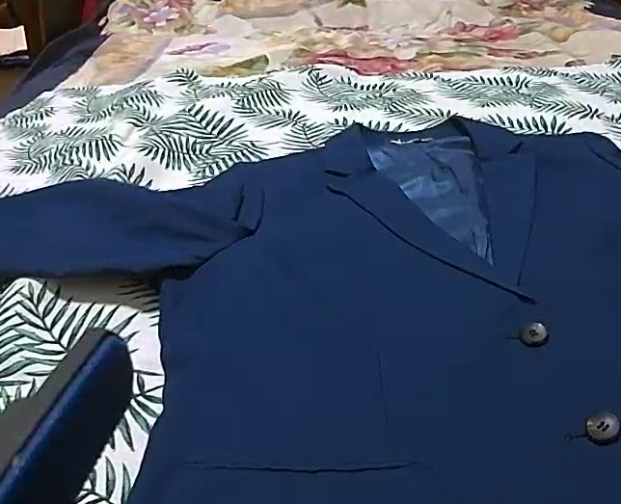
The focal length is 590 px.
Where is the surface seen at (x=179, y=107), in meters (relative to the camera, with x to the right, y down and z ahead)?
(-0.193, -0.205, 0.831)

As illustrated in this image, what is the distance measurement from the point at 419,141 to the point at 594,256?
285mm

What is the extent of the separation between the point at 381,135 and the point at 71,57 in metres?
0.864

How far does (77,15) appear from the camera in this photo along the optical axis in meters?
1.428

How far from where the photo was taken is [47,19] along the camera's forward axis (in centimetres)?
121.7

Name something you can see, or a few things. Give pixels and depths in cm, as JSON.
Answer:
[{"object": "fern-print bedspread", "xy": [214, 121], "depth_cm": 75.0}]

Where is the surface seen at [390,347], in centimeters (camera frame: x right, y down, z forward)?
(4.8, 6.0, 36.5)

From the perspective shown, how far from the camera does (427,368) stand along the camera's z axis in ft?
1.133

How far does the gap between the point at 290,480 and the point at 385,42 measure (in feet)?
3.639

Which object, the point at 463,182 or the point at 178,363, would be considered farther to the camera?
the point at 463,182

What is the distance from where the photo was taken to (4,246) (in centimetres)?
47.5

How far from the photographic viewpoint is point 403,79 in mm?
919

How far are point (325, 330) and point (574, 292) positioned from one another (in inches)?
7.18

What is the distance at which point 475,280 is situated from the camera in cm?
42.7

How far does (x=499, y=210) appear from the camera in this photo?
0.517 metres

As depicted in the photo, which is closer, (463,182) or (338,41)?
(463,182)

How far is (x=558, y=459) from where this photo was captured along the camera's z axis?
0.870 ft

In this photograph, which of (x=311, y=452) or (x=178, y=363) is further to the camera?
(x=178, y=363)
